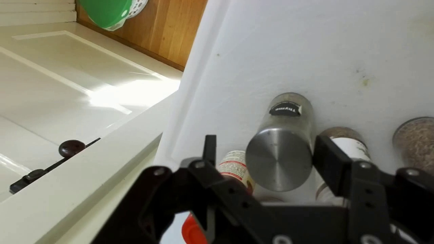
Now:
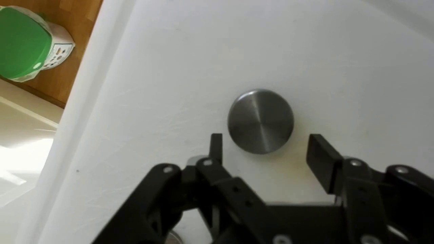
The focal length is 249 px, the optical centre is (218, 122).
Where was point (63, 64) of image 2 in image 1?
[143, 11]
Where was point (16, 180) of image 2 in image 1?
[125, 111]
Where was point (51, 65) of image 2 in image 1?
[134, 13]
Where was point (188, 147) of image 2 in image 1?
[320, 20]
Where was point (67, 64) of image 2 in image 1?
[146, 11]
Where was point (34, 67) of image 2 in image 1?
[122, 15]
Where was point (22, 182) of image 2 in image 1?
[129, 112]
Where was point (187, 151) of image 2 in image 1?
[319, 24]
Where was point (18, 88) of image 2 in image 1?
[109, 38]
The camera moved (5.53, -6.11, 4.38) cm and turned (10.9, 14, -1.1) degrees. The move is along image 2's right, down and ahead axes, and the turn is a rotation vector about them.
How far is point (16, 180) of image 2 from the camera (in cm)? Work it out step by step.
Same point in image 1: (125, 111)
Lens distortion: small
With the camera's turn undone = (125, 111) rotated by (-10.9, -14, 1.1) degrees = (45, 158)
Shift in x = 45 - 16 = 29 px
Pixels from centre = 45 - 218 = -173 px
Depth = (focal length · move right - pixels from centre · move ahead) / shift = (249 · 5.53 - (-173) · 4.38) / 29 = (1376.97 - (-757.74)) / 29 = 2134.71 / 29 = 73.6 cm
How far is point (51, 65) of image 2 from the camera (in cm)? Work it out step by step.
Same point in image 1: (134, 13)
Lens distortion: small
With the camera's turn undone = (134, 13) rotated by (-10.9, -14, 1.1) degrees = (69, 54)
Shift in x = 69 - 51 = 18 px
Pixels from centre = 69 - 218 = -149 px
Depth = (focal length · move right - pixels from centre · move ahead) / shift = (249 · 5.53 - (-149) · 4.38) / 18 = (1376.97 - (-652.62)) / 18 = 2029.59 / 18 = 112.8 cm
